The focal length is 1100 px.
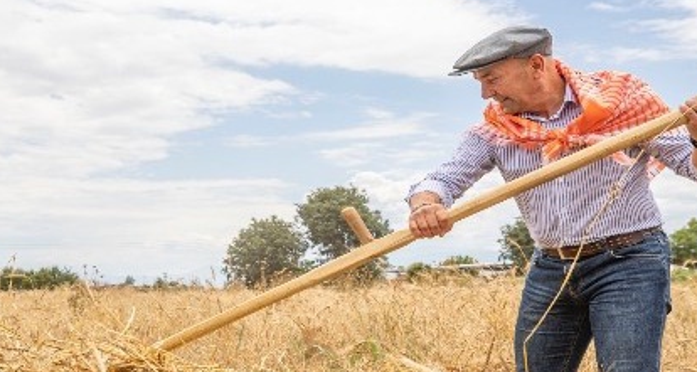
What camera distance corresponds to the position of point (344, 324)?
26.6 ft

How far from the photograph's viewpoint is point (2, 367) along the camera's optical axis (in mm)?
3187

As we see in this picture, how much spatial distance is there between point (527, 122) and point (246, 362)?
2812mm

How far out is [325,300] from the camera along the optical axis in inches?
385

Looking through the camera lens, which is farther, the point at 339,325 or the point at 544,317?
the point at 339,325

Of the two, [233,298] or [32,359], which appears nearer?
[32,359]

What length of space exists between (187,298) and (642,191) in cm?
615

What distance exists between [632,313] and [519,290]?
483cm

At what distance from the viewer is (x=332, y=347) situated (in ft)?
24.0

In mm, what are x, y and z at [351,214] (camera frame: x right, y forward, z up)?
(9, 3963, -103)

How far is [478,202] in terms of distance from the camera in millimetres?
3640

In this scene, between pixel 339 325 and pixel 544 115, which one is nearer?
pixel 544 115

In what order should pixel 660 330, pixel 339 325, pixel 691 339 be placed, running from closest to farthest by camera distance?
pixel 660 330 → pixel 691 339 → pixel 339 325

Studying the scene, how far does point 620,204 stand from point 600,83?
48cm

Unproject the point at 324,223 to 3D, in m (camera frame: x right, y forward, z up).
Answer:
(-1.07, 48.34, -1.63)

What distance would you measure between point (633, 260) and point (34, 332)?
2069 mm

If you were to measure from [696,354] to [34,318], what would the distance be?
13.2ft

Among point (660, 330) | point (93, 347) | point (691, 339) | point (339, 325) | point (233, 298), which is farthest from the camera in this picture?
point (233, 298)

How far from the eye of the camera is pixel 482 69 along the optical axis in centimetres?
390

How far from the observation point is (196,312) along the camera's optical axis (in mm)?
8589

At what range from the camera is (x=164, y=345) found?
3.44 m

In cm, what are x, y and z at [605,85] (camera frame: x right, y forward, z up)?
(91, 399, 36)

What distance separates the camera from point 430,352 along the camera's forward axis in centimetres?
637
